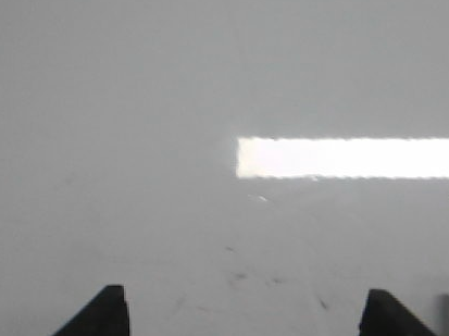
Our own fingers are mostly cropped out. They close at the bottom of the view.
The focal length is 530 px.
In gripper coordinates, the vertical delta from the gripper's pointing axis to the board located at [226, 40] is 0.027 metres up.
The lateral correction needed for the board located at [226, 40] is to the left.
The approach-axis offset between the TCP and the board located at [226, 40] is 0.284 metres.
